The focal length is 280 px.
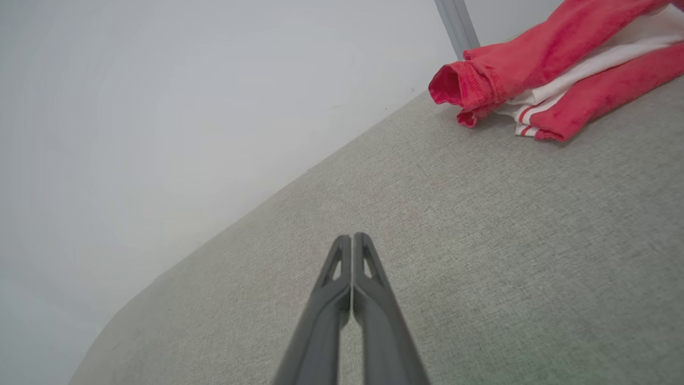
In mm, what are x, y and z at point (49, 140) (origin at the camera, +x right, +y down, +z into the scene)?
(-586, -105, 562)

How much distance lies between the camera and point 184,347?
0.292 m

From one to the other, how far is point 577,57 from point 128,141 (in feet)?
2.362

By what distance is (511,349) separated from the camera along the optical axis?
0.438 feet

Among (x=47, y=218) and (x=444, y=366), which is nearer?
(x=444, y=366)

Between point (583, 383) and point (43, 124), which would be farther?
point (43, 124)

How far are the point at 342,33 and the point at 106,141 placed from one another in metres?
0.520

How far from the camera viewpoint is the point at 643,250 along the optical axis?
0.422 ft

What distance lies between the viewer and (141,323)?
42.3 cm

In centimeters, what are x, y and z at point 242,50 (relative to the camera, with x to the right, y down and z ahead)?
(-18.2, -25.9, 54.0)

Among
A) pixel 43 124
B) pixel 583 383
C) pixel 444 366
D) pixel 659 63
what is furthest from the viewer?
pixel 43 124

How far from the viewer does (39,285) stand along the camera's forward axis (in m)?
0.727

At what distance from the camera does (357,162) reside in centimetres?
35.7

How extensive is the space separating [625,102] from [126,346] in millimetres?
624

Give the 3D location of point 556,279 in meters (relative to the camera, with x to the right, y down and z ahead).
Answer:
(0.114, 0.046, 0.142)

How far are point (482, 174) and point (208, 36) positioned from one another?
1.736ft

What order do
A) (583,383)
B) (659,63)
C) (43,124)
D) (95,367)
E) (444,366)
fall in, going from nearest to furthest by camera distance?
(583,383) → (444,366) → (659,63) → (95,367) → (43,124)

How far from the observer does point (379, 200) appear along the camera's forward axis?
0.270 meters

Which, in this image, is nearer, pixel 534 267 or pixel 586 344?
pixel 586 344

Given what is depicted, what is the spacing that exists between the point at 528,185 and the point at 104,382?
55.6 centimetres

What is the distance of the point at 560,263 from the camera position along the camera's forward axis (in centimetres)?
14.7

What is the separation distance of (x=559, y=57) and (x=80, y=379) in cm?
76.9

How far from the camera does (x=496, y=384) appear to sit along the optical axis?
5.03 inches
